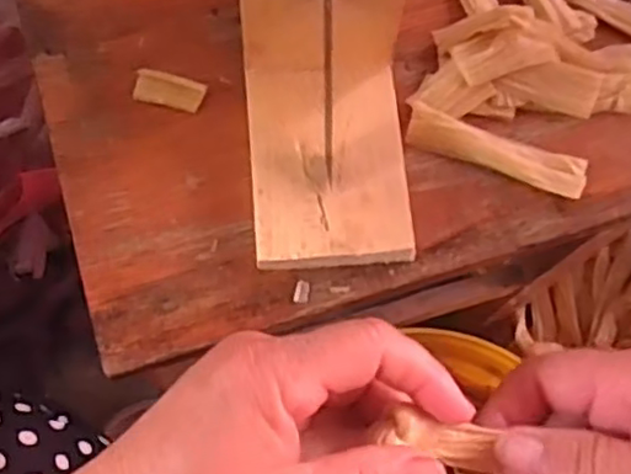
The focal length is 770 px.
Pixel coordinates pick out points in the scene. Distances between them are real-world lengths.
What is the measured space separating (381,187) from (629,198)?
0.422ft

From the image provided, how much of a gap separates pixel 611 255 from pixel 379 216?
1.392 ft

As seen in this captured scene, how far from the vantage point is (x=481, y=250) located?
38.3 centimetres

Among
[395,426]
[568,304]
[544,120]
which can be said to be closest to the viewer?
[395,426]

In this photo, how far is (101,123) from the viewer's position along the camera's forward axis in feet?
1.305

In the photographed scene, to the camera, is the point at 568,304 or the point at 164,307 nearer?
the point at 164,307

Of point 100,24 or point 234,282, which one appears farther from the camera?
point 100,24

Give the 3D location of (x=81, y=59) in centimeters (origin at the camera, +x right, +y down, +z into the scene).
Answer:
(-12.6, -9.5, 40.6)

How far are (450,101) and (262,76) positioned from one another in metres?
0.099

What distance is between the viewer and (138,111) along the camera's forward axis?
0.401 metres

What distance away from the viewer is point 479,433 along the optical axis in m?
0.261

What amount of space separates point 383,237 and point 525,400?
11.8cm

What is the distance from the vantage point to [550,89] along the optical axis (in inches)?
15.97

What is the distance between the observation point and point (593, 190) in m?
0.394

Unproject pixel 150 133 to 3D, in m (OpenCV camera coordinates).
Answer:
(-0.087, -0.054, 0.399)

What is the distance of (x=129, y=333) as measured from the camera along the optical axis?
36.0 cm

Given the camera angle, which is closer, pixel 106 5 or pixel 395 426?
pixel 395 426

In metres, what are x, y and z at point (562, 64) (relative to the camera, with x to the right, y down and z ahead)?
(0.129, -0.090, 0.405)

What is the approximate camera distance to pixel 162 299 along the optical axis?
0.368 metres

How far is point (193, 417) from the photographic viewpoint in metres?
0.226

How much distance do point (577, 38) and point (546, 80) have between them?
4.0 cm

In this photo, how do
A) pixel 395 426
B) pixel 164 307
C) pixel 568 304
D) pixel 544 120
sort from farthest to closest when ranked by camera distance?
1. pixel 568 304
2. pixel 544 120
3. pixel 164 307
4. pixel 395 426

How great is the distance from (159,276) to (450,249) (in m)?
0.144
